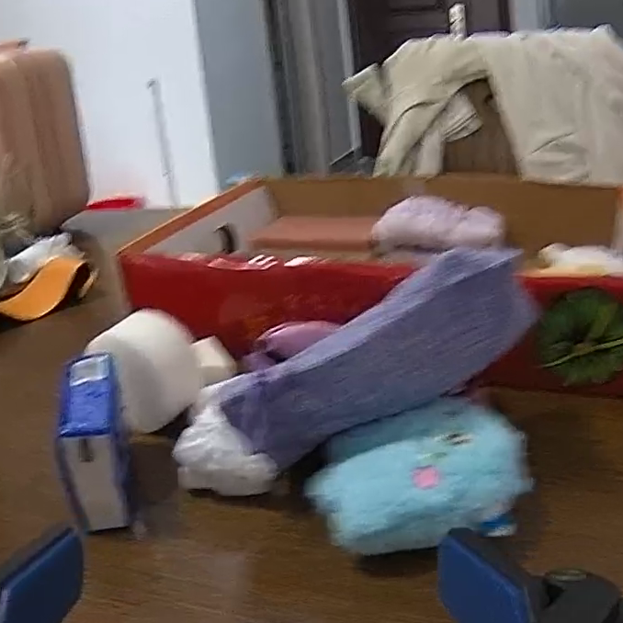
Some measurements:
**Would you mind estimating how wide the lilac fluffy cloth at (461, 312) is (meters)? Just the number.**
0.044

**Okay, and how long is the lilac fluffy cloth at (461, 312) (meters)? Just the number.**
0.128

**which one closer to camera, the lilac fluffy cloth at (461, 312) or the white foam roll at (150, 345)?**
lilac fluffy cloth

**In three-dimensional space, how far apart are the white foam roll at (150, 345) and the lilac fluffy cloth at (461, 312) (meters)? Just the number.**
0.160

